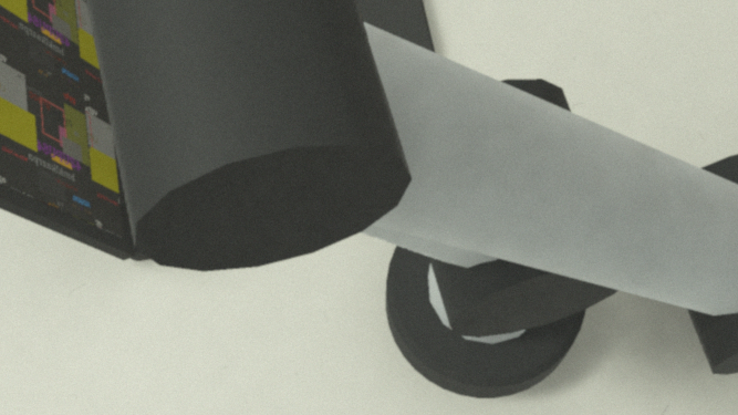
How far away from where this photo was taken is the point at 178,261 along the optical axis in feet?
1.193

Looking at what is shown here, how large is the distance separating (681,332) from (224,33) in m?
0.434

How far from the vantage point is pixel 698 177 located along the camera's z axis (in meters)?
0.518

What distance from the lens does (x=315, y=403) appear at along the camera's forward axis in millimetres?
658

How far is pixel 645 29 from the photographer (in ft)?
2.468

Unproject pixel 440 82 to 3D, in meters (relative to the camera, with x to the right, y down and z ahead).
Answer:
(0.025, -0.043, 0.390)

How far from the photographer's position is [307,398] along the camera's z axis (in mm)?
659

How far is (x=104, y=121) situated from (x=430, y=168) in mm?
361

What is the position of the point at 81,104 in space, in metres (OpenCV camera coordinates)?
(-0.171, -0.061, 0.676)

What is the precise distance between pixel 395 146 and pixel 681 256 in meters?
0.215

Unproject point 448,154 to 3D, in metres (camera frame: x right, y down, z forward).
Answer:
(0.027, -0.018, 0.388)

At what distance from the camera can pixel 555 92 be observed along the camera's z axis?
0.538 m

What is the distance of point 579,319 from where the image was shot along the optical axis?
642 millimetres

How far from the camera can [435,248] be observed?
1.526 ft

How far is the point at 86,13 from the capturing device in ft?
2.350
